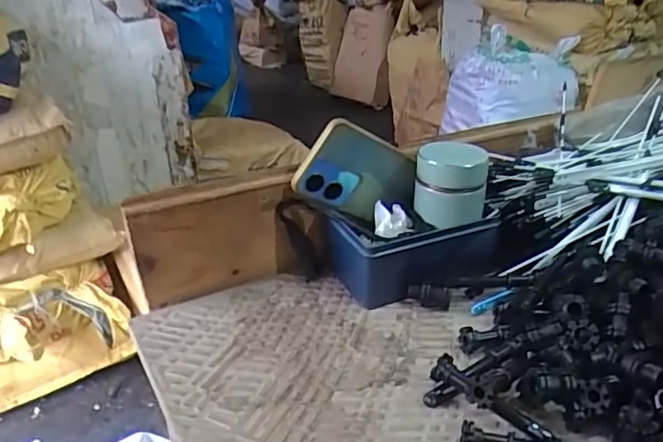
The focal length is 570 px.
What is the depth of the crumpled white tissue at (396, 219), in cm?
50.7
